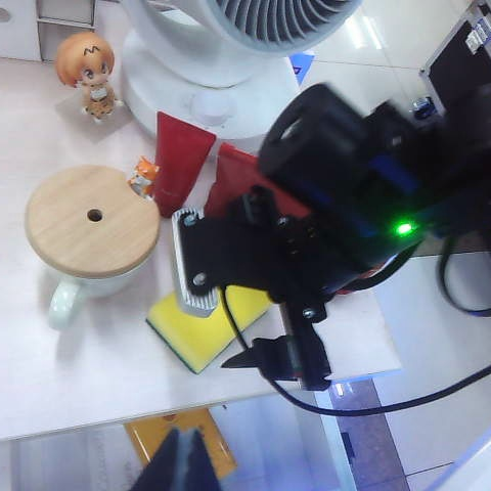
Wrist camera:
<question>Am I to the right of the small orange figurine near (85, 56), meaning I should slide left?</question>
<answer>Yes</answer>
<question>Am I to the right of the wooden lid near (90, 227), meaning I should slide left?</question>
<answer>Yes</answer>
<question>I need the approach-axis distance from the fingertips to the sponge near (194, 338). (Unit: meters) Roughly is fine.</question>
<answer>~0.25 m</answer>
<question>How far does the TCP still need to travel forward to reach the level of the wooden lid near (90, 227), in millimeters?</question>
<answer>~264 mm</answer>
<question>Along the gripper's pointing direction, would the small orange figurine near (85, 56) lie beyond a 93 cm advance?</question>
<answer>No</answer>
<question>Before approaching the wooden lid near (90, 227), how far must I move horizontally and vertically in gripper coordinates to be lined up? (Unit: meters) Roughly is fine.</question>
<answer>0.10 m to the left / 0.09 m down</answer>
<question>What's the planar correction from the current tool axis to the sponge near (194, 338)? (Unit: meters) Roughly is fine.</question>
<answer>0.02 m to the left / 0.18 m down</answer>
